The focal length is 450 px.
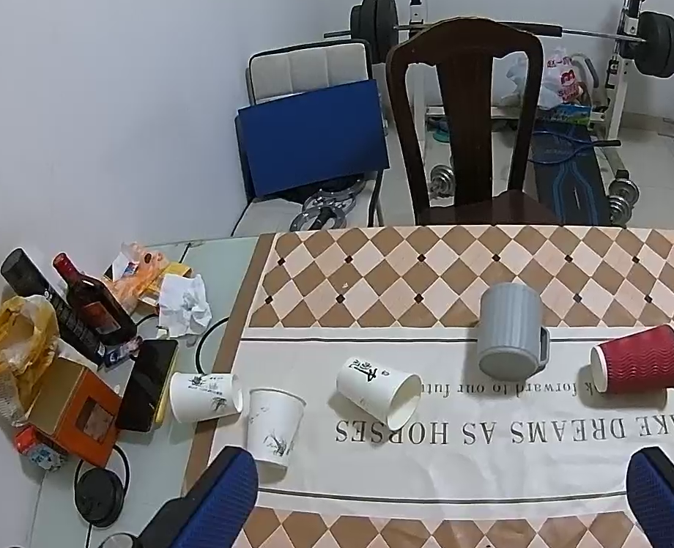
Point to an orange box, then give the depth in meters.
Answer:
(77, 418), 0.536 meters

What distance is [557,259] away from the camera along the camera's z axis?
25.61 inches

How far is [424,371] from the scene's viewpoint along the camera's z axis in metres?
0.57

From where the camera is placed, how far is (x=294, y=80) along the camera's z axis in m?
1.36

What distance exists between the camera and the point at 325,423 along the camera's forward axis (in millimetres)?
555

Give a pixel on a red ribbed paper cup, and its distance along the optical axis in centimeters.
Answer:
(637, 359), 43.9 centimeters

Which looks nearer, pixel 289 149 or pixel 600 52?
pixel 289 149

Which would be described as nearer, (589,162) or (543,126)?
(589,162)

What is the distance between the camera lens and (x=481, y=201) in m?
1.25

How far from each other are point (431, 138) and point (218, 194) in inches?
54.26

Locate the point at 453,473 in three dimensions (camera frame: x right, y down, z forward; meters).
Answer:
(0.129, 0.231, 0.472)

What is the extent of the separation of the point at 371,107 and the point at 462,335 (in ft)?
3.01

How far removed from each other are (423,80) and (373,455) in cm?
208.7

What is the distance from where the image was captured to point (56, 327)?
0.59m

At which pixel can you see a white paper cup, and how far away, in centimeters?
[379,387], 50.3 centimeters

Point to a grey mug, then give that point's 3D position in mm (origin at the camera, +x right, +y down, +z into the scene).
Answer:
(512,330), at (207, 66, 502)

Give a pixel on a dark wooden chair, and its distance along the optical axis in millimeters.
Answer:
(465,114), 1099 millimeters

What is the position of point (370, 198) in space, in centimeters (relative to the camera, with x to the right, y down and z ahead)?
(9.4, -22.3, 132.7)

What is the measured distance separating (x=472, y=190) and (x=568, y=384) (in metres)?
0.82

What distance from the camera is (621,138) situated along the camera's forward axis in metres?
2.06

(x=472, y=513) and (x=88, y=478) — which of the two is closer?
(x=472, y=513)

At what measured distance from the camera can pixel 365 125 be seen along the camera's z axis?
1319 millimetres
